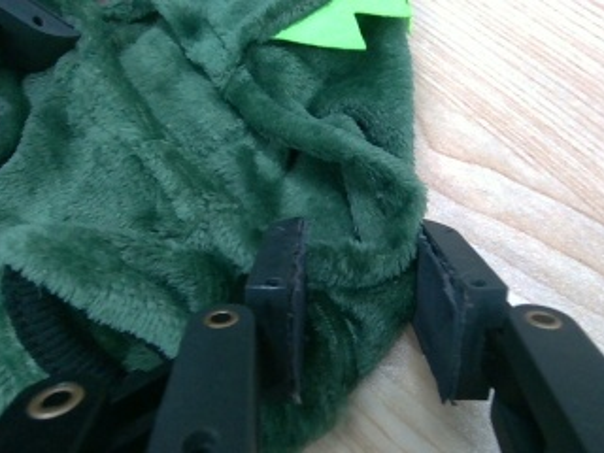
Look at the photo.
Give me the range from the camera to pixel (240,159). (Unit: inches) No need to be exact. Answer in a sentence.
Measured from the camera, pixel (240,159) is 4 in away.
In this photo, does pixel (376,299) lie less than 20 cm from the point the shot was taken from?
Yes.
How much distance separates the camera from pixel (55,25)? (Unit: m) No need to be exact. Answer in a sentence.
From where the picture was taken, pixel (55,25) is about 0.11 m away.
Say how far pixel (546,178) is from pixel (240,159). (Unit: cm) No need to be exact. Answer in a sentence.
A string stretched from pixel (546,178) to pixel (240,159) would measure 9 cm.
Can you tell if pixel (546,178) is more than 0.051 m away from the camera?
Yes.
